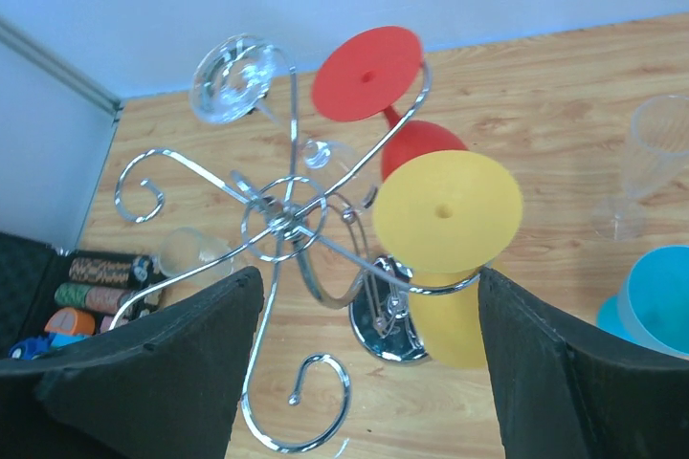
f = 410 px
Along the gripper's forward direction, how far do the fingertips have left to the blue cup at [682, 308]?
About 8.8 centimeters
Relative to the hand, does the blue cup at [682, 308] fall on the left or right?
Right
